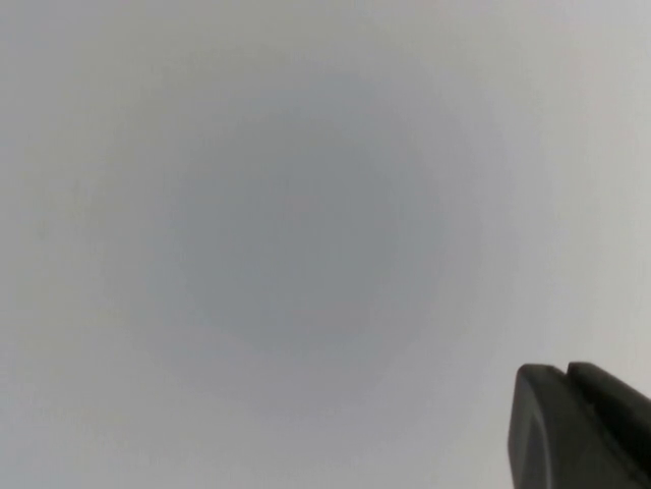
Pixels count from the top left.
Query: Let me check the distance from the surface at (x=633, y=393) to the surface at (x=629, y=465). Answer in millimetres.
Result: approx. 21 mm
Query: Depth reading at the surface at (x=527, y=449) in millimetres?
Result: approx. 102 mm
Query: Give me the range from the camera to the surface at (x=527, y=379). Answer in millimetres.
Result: approx. 105 mm
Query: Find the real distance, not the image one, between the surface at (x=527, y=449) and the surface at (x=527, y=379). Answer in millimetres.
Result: approx. 11 mm
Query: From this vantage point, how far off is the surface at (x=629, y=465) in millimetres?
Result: approx. 76 mm
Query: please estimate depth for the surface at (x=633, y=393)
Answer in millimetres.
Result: approx. 94 mm
